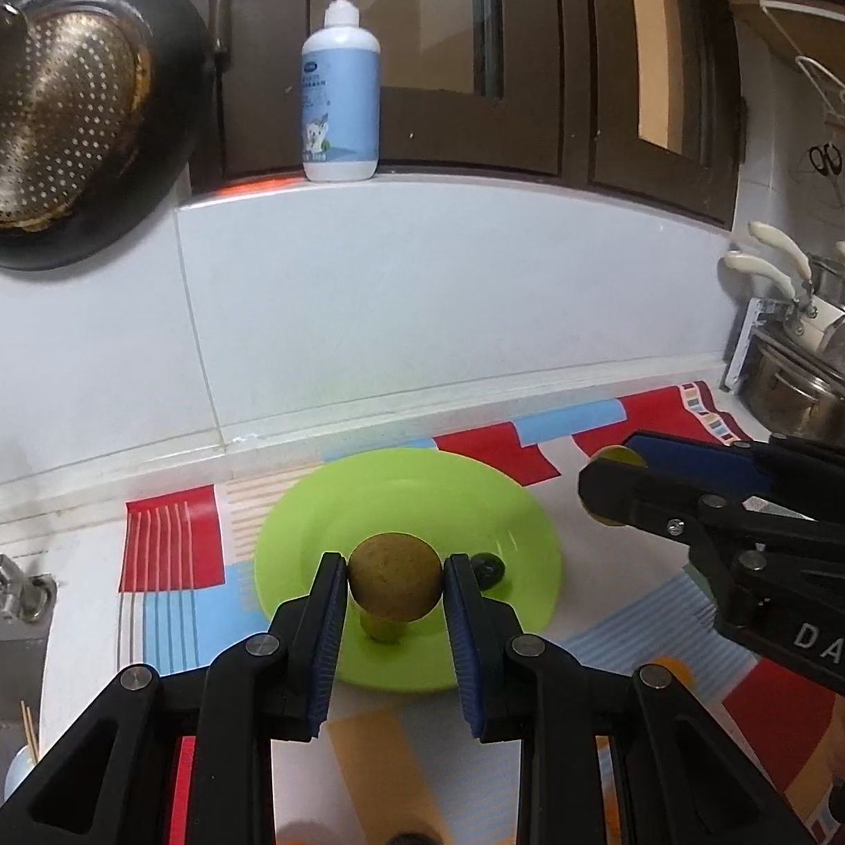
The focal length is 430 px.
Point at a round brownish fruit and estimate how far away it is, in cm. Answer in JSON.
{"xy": [394, 587], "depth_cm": 11.0}
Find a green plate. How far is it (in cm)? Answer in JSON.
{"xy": [504, 514], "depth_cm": 32.4}
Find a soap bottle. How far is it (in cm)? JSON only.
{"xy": [341, 98], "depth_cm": 21.9}
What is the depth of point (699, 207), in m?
0.42
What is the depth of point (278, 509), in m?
0.32
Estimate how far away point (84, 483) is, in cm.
31.0
